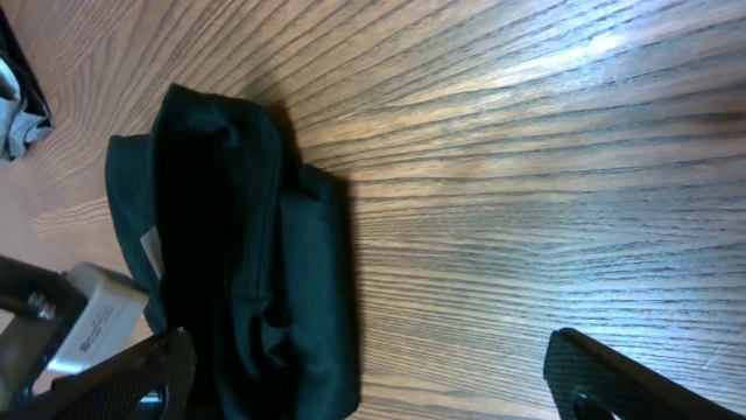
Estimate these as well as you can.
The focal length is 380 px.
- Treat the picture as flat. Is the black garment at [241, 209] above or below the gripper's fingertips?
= above
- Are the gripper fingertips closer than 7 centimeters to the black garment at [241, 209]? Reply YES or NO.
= NO
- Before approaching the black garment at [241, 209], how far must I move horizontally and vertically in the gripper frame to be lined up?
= left by 7.8 centimeters and down by 2.4 centimeters
